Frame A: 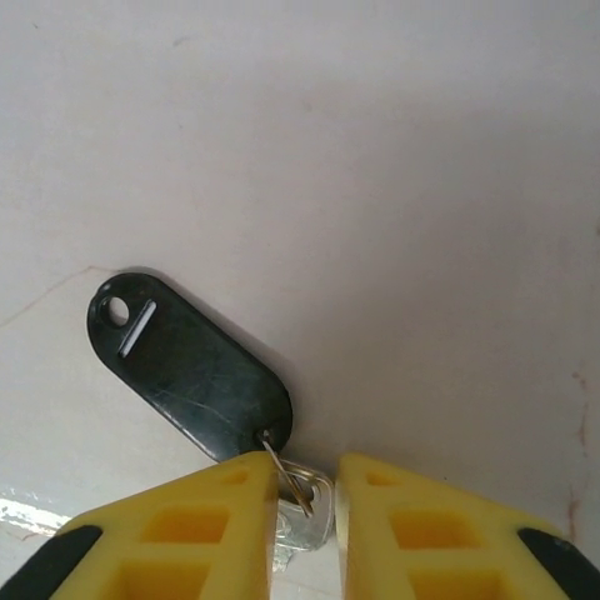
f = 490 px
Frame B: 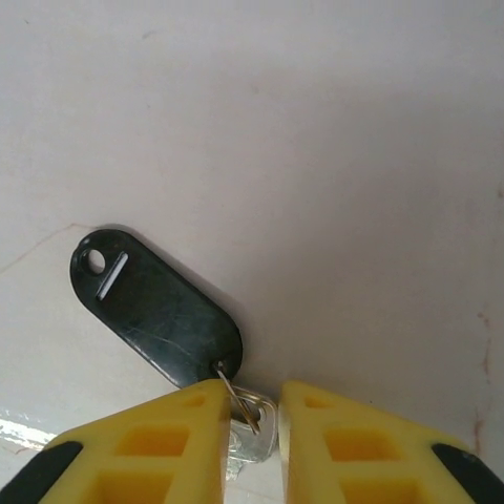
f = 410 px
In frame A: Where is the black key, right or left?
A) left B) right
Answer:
A)
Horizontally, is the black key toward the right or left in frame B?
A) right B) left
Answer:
B)
